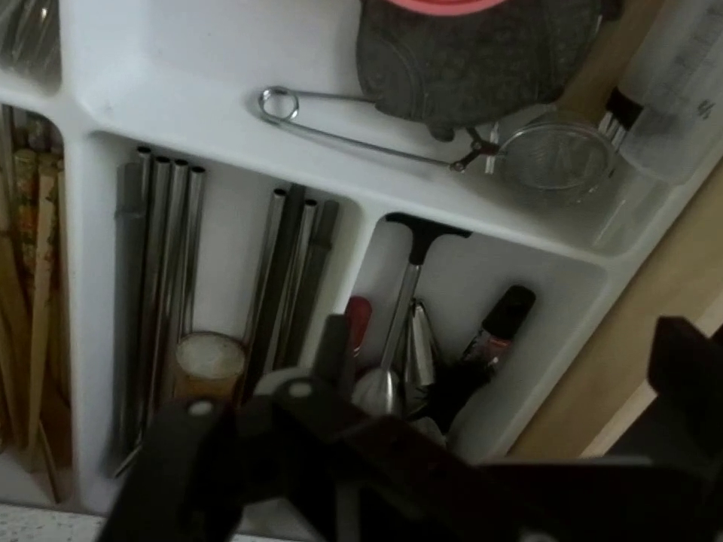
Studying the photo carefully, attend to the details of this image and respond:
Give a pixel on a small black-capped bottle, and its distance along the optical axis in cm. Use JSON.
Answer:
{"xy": [507, 312], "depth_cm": 29.9}

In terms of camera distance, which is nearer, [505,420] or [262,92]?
[262,92]

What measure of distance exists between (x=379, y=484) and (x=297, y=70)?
0.631 ft

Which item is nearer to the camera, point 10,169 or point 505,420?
point 10,169

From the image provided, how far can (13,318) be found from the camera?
30.9 cm

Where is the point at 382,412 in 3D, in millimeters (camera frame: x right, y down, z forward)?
(13, 82, 317)

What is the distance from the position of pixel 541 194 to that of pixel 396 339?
11.7 cm

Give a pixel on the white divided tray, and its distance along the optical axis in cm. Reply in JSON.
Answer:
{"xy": [89, 316], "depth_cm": 28.7}

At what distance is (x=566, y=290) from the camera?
273mm

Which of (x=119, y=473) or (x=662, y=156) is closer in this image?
(x=662, y=156)

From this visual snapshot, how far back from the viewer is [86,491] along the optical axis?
0.37 m

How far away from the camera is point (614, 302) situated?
0.25 m

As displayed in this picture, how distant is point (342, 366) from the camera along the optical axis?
0.432ft

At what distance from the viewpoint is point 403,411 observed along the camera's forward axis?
1.077 feet

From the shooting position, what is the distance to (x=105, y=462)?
1.240ft

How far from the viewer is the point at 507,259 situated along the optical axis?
0.944ft

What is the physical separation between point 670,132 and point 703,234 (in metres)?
0.04

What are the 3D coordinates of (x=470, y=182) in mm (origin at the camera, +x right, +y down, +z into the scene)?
(50, -40, 250)

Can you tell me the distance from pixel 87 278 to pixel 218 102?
107mm

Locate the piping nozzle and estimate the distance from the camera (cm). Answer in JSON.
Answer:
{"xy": [422, 346], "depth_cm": 31.2}
